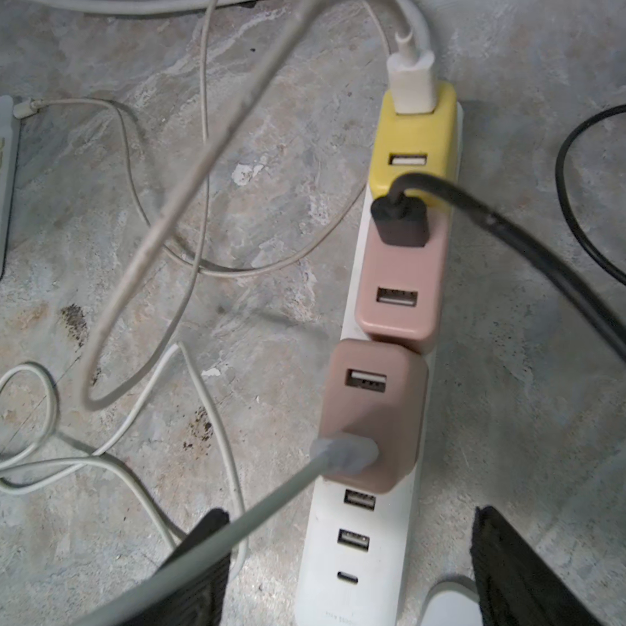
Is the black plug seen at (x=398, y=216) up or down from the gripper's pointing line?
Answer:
up
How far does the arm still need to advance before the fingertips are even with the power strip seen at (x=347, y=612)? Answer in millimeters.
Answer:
18 mm
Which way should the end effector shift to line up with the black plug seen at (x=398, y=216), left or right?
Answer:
right
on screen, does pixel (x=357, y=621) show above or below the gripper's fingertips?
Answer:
below
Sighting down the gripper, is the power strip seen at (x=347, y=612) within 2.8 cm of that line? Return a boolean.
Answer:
false
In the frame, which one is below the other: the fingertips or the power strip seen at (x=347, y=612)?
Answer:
the power strip seen at (x=347, y=612)
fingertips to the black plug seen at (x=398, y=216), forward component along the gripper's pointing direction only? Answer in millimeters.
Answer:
41 mm
